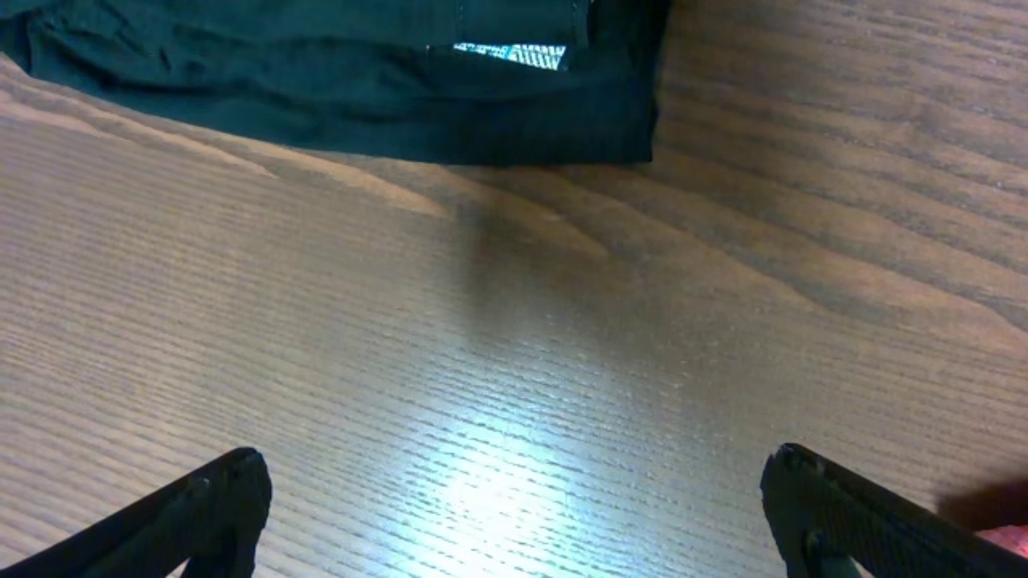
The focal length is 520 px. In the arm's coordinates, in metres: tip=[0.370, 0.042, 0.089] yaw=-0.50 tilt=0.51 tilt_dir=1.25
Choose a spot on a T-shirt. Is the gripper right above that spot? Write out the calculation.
T-shirt: at (437, 81)
Going straight down, the gripper lands at: (542, 391)
Gap right in the image ≈ -0.036 m
Gap up in the image ≈ 0.112 m
Image right, in the arm's axes = (cos(yaw), sin(yaw)) = (cos(-0.50), sin(-0.50)) = (0.878, -0.479)
Image up, in the arm's axes = (-sin(yaw), cos(yaw)) = (0.479, 0.878)
Move = gap right · image right + gap up · image up = -0.036 · (0.878, -0.479) + 0.112 · (0.479, 0.878) = (0.022, 0.116) m
Target = tip + move = (0.370, 0.042) + (0.022, 0.116) = (0.392, 0.158) m
Length of the move = √(0.022² + 0.116²) = 0.118 m
Lined up (within 0.02 m)? 0.118 ≥ 0.02, so no
